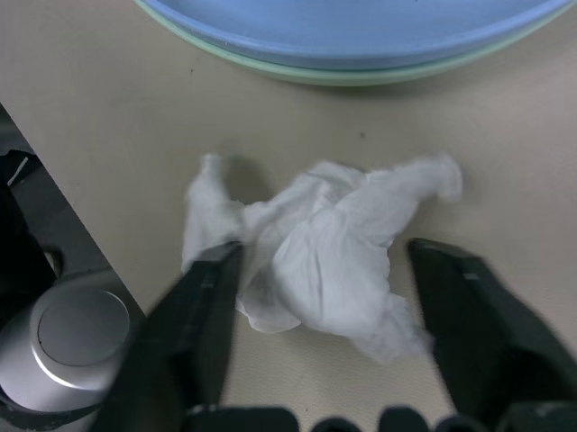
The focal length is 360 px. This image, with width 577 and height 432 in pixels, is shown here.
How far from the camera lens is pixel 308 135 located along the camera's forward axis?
0.383ft

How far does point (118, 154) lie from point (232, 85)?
0.154ft

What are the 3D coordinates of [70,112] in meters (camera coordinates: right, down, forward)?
(-0.080, -0.039, 0.131)

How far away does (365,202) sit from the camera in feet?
0.312

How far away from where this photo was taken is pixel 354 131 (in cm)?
11.5

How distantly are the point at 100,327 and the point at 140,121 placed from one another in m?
0.204

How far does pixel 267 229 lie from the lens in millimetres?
101

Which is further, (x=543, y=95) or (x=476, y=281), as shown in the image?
(x=543, y=95)

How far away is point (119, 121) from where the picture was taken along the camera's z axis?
0.419 feet

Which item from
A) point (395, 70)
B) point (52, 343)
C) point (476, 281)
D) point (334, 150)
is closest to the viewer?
point (476, 281)

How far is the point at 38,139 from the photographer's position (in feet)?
0.430

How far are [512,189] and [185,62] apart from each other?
0.117 metres

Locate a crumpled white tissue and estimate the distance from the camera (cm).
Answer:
(316,252), 9.0 cm

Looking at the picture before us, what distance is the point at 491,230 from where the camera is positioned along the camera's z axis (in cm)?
10.5

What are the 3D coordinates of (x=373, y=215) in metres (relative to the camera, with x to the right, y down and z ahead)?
(0.023, -0.001, 0.094)

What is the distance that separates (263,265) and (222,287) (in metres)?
0.022

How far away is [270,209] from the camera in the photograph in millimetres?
101

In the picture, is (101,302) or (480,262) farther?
(101,302)
